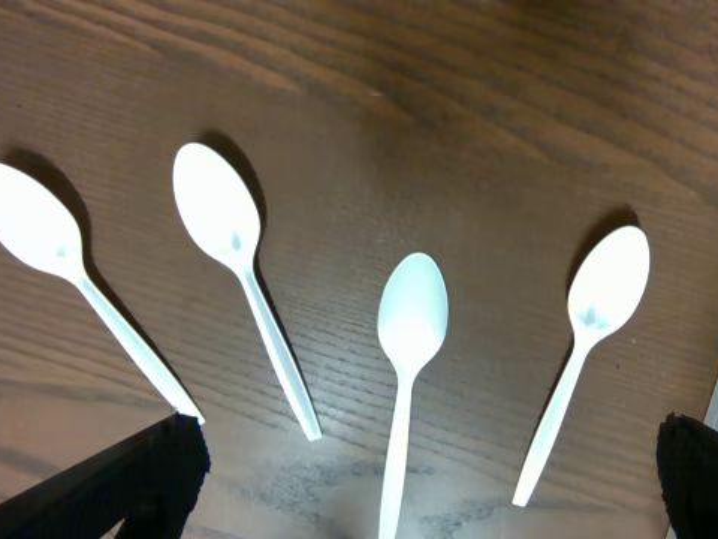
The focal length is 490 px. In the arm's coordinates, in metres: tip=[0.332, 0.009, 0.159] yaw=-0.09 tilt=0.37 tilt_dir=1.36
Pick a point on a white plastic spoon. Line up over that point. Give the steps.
White plastic spoon: pixel (413, 307)
Going straight down, the gripper lands at: (409, 307)
Offset right in the image ~ 0.002 m
Offset up in the image ~ 0.000 m
Image right, in the arm's axes = (cos(yaw), sin(yaw)) = (cos(-0.09), sin(-0.09)) = (0.996, -0.090)
Image up, in the arm's axes = (-sin(yaw), cos(yaw)) = (0.090, 0.996)
Move = offset right * image right + offset up * image up = 0.002 * (0.996, -0.090) + 0.000 * (0.090, 0.996) = (0.002, 0.000) m
Target = tip + move = (0.332, 0.009) + (0.002, 0.000) = (0.334, 0.009) m
Distance to move = sqrt(0.002**2 + 0.000**2) = 0.002 m
Already lined up (within 0.02 m)? 0.002 < 0.02, so yes
